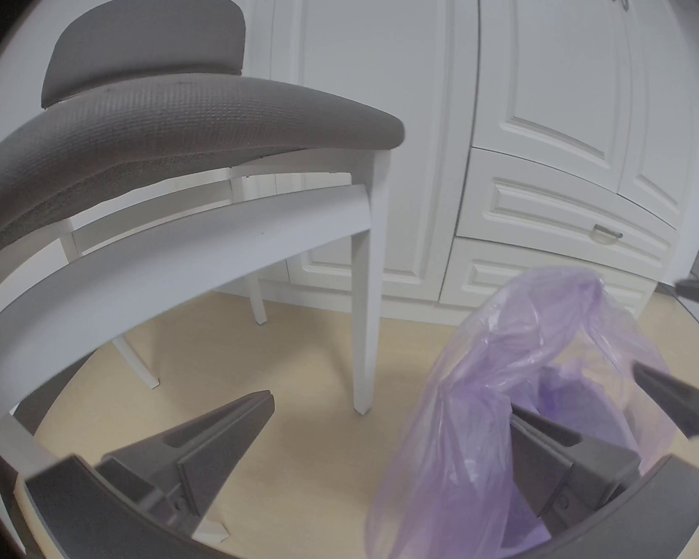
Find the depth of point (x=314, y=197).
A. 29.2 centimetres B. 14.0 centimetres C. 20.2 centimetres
B. 14.0 centimetres
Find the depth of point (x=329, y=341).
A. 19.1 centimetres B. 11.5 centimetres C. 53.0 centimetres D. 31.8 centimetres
C. 53.0 centimetres
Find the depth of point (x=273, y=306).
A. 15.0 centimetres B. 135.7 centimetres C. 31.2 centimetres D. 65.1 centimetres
D. 65.1 centimetres
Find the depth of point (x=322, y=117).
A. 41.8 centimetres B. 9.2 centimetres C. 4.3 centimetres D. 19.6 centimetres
B. 9.2 centimetres
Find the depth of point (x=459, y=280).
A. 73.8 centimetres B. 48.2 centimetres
B. 48.2 centimetres
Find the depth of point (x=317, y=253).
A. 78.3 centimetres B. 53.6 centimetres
B. 53.6 centimetres
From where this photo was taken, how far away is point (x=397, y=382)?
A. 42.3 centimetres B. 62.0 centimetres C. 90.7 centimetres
A. 42.3 centimetres
